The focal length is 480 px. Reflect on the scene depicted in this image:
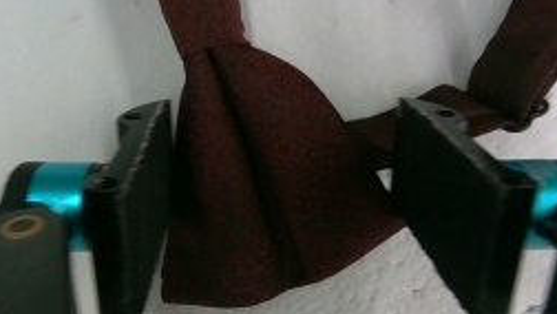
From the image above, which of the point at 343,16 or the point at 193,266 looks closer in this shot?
the point at 193,266

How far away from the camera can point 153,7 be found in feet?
0.364

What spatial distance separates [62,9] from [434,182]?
3.56 inches

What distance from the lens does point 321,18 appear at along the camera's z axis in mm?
116

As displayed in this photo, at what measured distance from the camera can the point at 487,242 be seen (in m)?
0.068

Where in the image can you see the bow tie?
(242, 162)

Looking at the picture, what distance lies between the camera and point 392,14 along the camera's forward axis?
0.118 metres

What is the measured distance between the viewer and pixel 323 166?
90 mm

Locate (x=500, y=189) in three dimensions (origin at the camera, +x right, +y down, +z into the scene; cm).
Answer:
(2.8, 0.4, 6.5)

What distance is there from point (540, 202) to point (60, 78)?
0.325 feet

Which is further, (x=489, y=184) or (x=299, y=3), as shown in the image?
(x=299, y=3)

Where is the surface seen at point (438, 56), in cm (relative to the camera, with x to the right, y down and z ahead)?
(3.9, -2.5, 11.9)

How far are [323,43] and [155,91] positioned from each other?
0.042m

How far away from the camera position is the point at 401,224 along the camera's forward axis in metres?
0.097

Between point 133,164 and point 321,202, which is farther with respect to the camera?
point 321,202

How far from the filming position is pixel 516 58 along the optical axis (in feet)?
0.311

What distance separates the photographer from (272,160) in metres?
0.088

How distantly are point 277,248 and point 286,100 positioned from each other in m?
0.028
